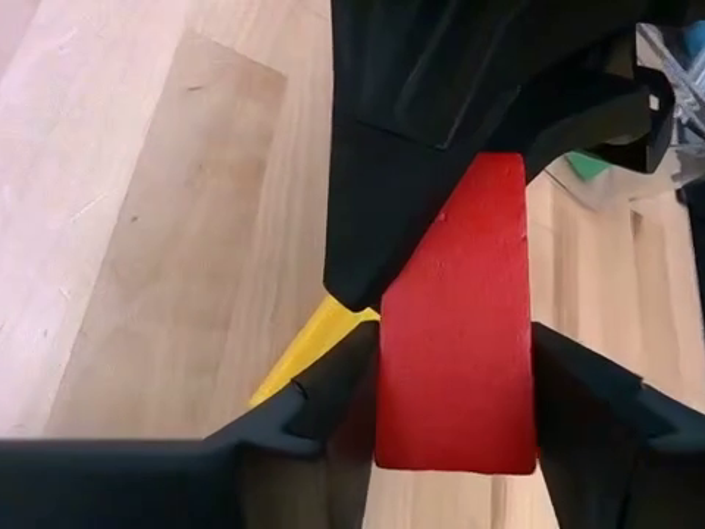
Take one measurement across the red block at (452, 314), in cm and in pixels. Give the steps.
Real span: about 2.8 cm
Edges: (382, 314), (529, 314)
Span in pixels = 529 - 382 = 147 px
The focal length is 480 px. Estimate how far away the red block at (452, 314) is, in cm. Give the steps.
Distance from the camera = focal length * real span / span in pixels = 480 * 2.8 / 147 = 9.1 cm
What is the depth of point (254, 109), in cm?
21.5
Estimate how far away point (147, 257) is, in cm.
17.5
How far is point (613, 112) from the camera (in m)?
0.111
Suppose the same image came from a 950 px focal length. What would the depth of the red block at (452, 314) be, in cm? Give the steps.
Distance from the camera = focal length * real span / span in pixels = 950 * 2.8 / 147 = 18.1 cm
